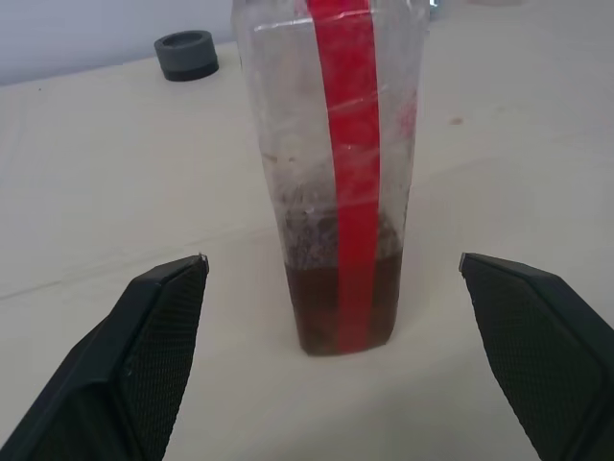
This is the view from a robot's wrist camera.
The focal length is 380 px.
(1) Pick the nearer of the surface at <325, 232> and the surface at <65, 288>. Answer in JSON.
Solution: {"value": "surface at <325, 232>"}
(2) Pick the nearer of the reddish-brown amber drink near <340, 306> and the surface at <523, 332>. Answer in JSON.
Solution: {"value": "surface at <523, 332>"}
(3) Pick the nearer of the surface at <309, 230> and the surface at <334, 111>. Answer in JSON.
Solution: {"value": "surface at <334, 111>"}
